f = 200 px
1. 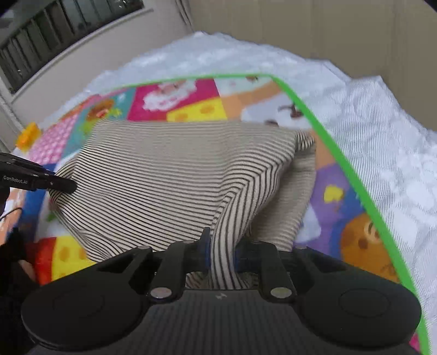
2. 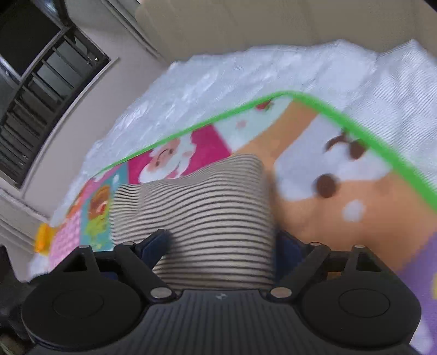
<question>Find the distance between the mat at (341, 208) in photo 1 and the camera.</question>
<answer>Around 151 mm</answer>
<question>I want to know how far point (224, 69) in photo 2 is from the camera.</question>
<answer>Around 391 mm</answer>
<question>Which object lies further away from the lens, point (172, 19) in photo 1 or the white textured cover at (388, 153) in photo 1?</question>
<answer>Point (172, 19) in photo 1</answer>
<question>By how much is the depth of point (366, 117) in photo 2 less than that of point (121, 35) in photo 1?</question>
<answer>1005 mm</answer>
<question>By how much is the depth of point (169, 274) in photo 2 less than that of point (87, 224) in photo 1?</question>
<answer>58 mm</answer>
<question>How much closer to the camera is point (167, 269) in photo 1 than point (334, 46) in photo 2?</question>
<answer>154 mm</answer>
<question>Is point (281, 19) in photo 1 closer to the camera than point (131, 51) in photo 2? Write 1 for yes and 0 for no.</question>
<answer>1</answer>
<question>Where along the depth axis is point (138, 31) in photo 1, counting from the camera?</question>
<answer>Around 1208 mm</answer>
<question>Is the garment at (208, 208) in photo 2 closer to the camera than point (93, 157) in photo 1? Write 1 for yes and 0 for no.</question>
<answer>1</answer>
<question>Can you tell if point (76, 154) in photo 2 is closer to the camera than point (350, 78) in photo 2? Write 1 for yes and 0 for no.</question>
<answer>0</answer>
